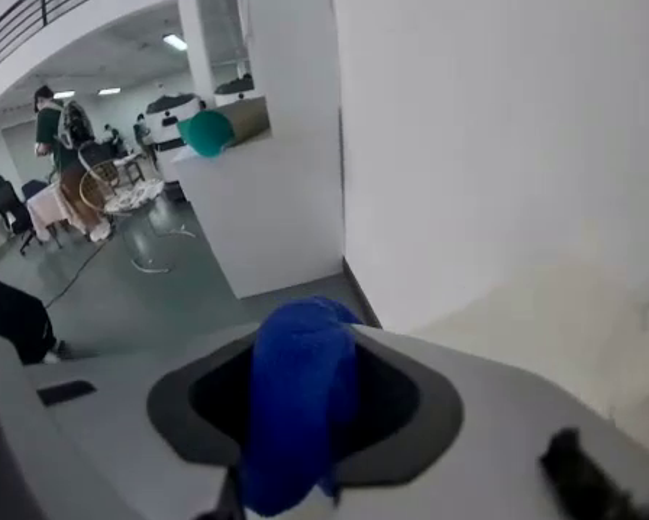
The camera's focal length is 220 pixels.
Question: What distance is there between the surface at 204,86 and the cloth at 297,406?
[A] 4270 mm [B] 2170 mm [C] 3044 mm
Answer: [C] 3044 mm

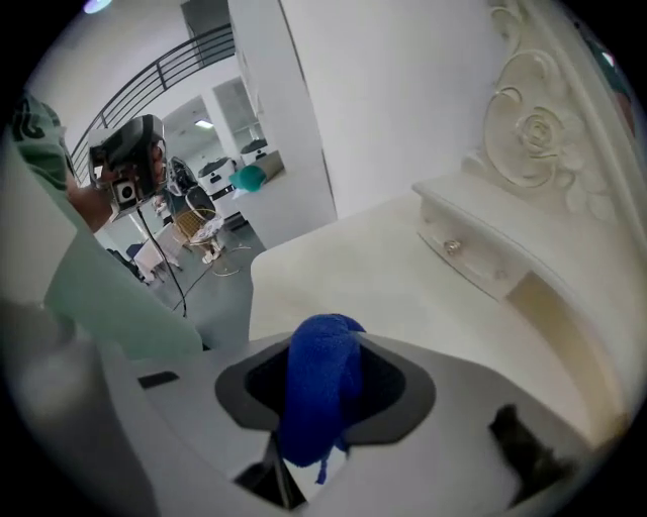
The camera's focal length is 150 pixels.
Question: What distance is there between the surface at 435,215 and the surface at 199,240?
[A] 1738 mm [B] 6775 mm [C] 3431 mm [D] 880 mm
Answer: [A] 1738 mm

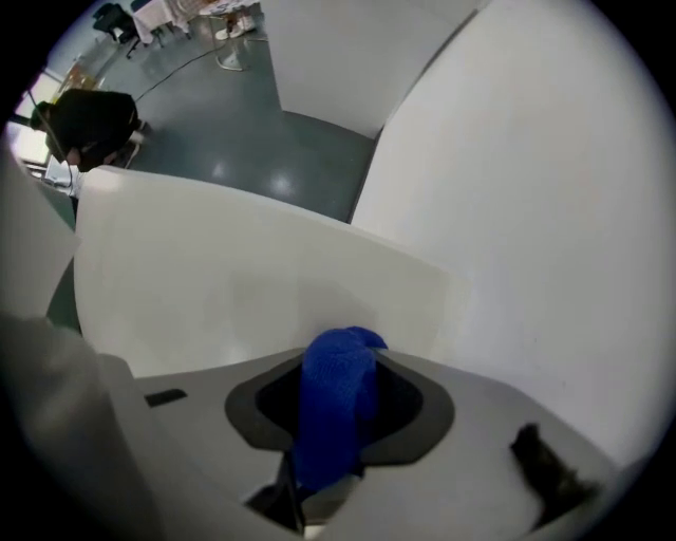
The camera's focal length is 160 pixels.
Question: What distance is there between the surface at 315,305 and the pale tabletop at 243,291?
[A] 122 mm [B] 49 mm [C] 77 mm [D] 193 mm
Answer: [B] 49 mm

